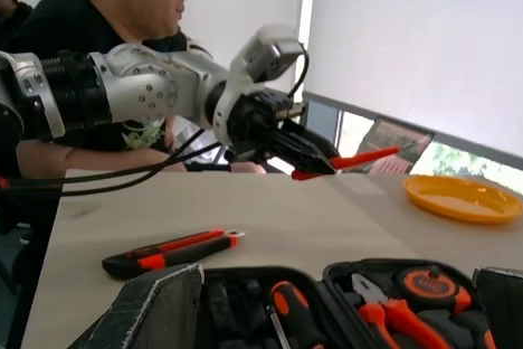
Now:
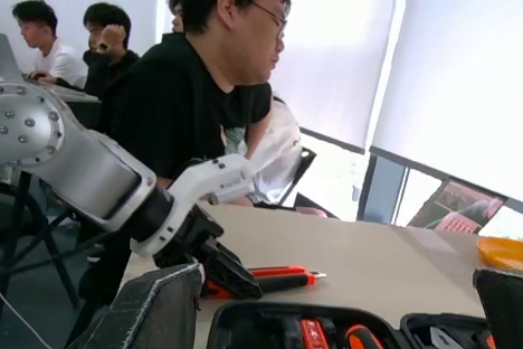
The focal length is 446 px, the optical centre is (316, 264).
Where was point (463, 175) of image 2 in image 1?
[393, 113]
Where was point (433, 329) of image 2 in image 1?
[354, 276]
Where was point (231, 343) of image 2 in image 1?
hidden
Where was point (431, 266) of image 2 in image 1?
[360, 212]
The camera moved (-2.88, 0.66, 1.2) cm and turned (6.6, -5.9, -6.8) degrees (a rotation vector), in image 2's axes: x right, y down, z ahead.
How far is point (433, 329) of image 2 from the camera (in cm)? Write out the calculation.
Same point in image 1: (354, 276)
Lens distortion: small
Without the rotation = (354, 276) rotated by (-6.6, 5.9, 6.8) degrees = (397, 336)
Parallax in x = 397 - 433 = -36 px
Pixels from centre = 397 - 316 = 81 px
Depth = (focal length * move right - pixels from centre * move ahead) / parallax = (446 * (-2.88) - 81 * 1.2) / (-36) = (-1284.48 - 97.2) / (-36) = -1381.68 / (-36) = 38.4 cm
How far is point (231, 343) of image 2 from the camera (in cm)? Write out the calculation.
Same point in image 1: hidden, so can't triangulate
Estimated depth ~ 31.9 cm
